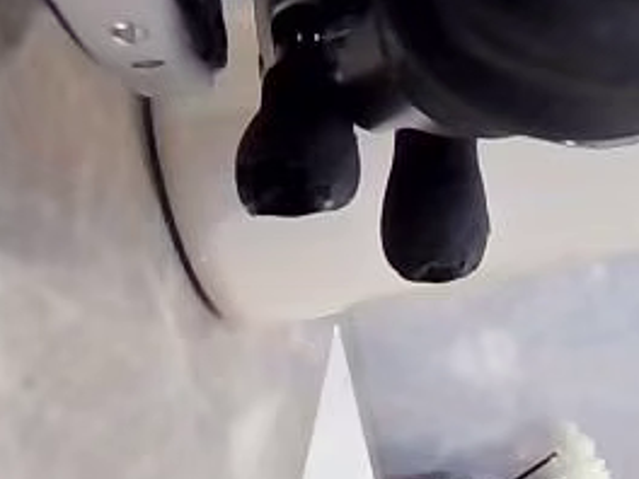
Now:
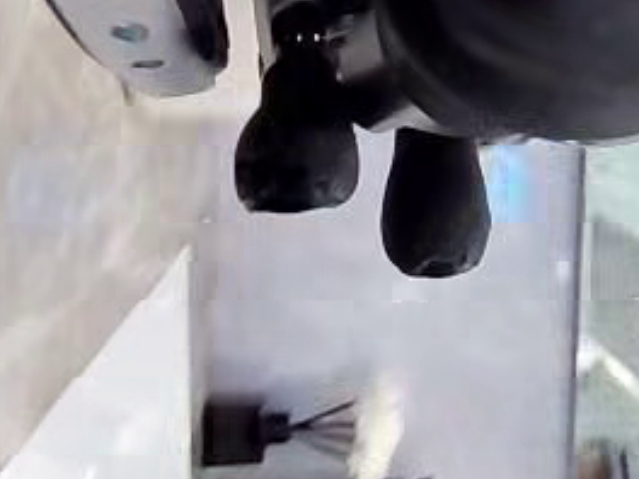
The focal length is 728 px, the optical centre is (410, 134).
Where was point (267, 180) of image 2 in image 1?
on the gripper
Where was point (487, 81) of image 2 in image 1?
on the gripper
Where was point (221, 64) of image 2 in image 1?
on the gripper
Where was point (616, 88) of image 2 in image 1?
on the gripper
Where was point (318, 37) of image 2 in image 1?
on the gripper
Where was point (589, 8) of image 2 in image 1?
on the gripper
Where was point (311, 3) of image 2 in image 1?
on the gripper
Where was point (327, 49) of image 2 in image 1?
on the gripper
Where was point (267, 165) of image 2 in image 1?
on the gripper
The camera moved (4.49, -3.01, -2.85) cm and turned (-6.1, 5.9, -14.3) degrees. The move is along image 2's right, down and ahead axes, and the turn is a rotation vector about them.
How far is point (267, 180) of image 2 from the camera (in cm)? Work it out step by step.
Match in image 1: it moves with the camera, so can't triangulate
Depth ≈ 10.3 cm
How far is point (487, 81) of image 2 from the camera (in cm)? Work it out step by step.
Match in image 1: it moves with the camera, so can't triangulate
Depth ≈ 6.9 cm
